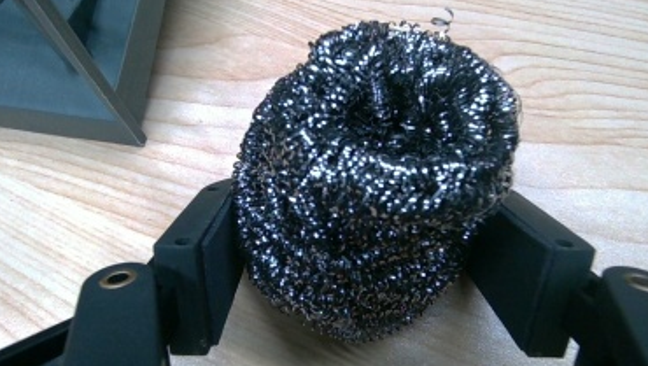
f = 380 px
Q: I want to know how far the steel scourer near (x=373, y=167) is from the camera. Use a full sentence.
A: Relative to the camera, the steel scourer near (x=373, y=167) sits at a depth of 0.058 meters.
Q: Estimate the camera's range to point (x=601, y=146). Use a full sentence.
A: From the viewpoint of this photo, point (x=601, y=146) is 0.122 meters away.
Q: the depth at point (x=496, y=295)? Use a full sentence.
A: Measured from the camera, point (x=496, y=295) is 0.080 meters away.
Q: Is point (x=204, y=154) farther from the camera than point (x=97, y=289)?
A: Yes
